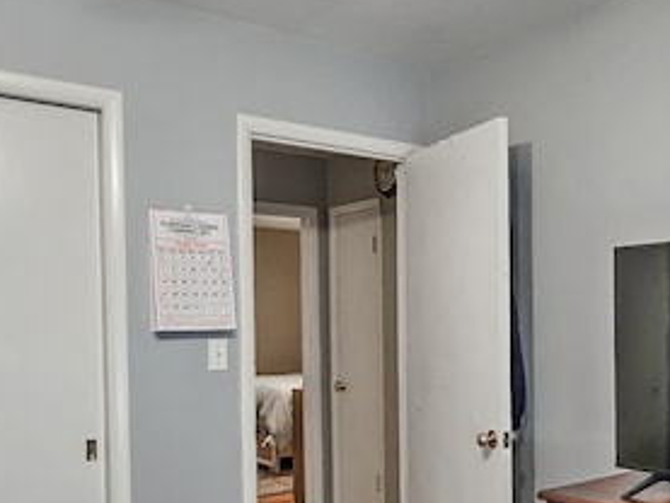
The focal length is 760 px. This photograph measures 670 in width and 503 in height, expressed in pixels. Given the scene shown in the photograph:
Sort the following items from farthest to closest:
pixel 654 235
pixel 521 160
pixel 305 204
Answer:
pixel 305 204, pixel 521 160, pixel 654 235

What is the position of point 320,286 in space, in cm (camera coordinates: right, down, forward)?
(-7, 25, 516)

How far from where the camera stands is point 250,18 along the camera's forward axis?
9.72 feet

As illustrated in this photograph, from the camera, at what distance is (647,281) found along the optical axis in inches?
81.8

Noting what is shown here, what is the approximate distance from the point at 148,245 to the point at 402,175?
1.13 meters

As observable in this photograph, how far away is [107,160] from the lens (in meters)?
2.71

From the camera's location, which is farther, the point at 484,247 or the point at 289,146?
the point at 289,146

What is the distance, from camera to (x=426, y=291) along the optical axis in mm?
3019

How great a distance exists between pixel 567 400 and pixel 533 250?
592mm

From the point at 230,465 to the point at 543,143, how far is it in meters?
1.67

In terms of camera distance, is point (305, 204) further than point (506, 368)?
Yes

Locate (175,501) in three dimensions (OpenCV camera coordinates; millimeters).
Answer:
(-545, 880, 2691)

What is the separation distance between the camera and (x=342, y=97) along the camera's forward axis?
3.21 metres

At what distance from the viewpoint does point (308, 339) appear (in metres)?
5.14

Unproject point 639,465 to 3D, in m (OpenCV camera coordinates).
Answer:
(0.88, 0.62, 2.05)

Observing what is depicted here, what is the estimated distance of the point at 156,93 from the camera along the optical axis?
9.22 feet

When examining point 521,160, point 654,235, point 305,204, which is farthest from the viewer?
point 305,204

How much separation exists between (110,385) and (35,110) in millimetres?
908

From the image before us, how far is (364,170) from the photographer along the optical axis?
4.82 meters

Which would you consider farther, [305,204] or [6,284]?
[305,204]

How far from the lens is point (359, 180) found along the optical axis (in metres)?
4.88

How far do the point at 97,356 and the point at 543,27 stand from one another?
78.1 inches

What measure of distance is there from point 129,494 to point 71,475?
0.63 ft
